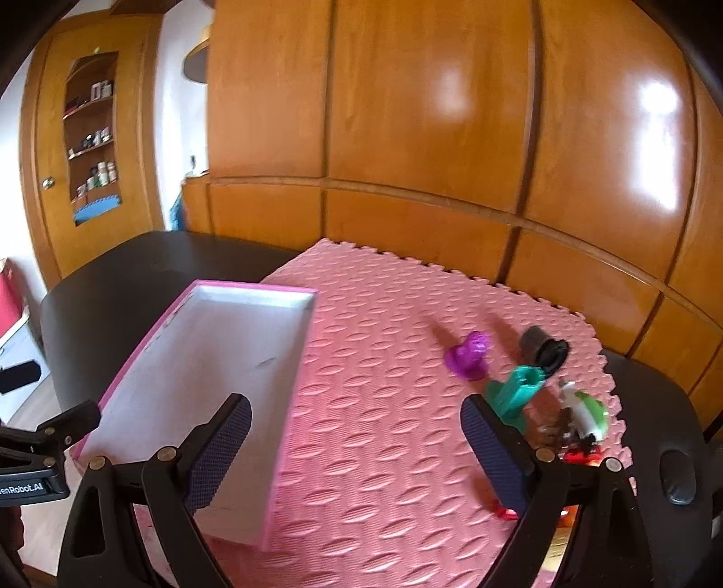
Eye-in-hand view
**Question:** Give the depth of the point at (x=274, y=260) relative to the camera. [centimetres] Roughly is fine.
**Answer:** approximately 57 centimetres

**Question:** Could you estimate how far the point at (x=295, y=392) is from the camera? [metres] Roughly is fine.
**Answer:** approximately 0.23 metres

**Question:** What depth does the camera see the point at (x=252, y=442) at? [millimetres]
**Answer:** approximately 211 millimetres

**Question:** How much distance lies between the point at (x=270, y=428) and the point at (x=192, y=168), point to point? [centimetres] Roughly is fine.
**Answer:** approximately 93 centimetres

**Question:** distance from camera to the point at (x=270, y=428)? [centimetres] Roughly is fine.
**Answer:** approximately 23 centimetres

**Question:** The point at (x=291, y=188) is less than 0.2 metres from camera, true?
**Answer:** no

